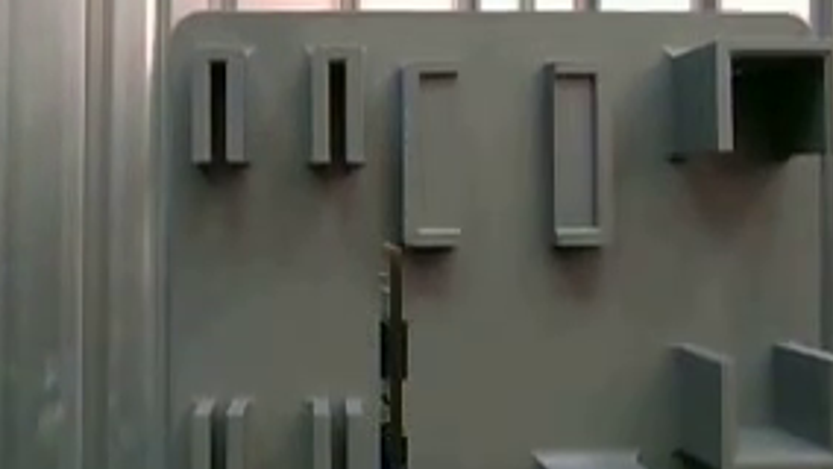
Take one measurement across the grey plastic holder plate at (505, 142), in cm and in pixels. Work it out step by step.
Physical span ≈ 19.5 cm
Edge pixels: (168, 363), (778, 363)
Span in pixels = 778 - 168 = 610 px
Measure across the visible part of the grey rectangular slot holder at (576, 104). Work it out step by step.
Physical span ≈ 5.7 cm
Edge pixels: (576, 65), (583, 246)
Span in pixels = √((583 - 576)² + (246 - 65)²) = 181 px
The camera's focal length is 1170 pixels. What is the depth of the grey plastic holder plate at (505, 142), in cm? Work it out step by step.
Depth = focal length × physical span / span in pixels = 1170 × 19.5 / 610 = 37.4 cm
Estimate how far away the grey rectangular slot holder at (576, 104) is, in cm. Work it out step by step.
Depth = focal length × physical span / span in pixels = 1170 × 5.7 / 181 = 36.8 cm
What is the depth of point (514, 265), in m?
0.37
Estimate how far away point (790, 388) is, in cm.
35.8
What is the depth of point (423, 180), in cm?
36.1
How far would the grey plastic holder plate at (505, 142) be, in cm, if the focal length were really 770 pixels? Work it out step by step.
Depth = focal length × physical span / span in pixels = 770 × 19.5 / 610 = 24.6 cm
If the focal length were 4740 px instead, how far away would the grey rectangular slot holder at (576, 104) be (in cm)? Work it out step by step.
Depth = focal length × physical span / span in pixels = 4740 × 5.7 / 181 = 149.3 cm
